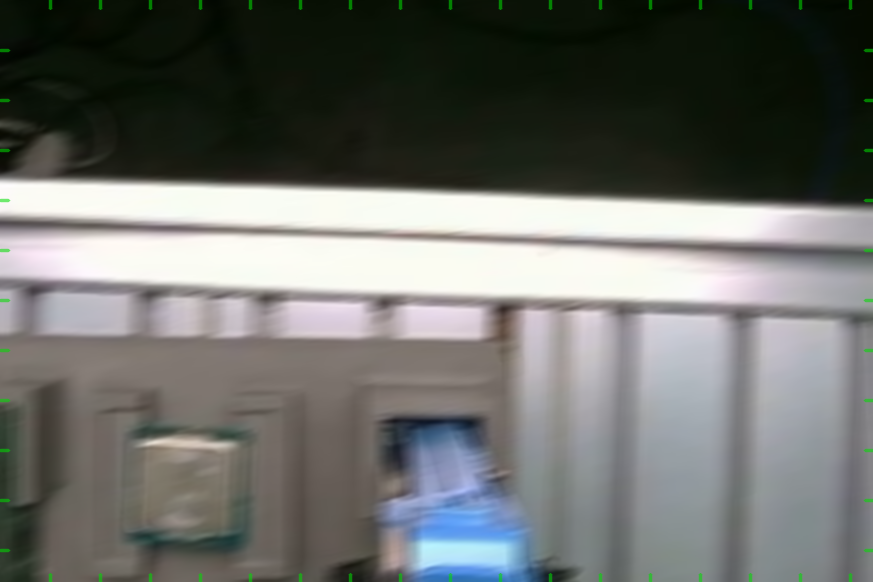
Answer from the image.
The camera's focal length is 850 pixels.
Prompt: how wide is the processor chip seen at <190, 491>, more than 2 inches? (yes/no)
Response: No

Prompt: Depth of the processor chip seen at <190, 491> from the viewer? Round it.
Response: 10 inches

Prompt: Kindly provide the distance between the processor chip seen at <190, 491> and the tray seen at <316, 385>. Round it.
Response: 2 inches

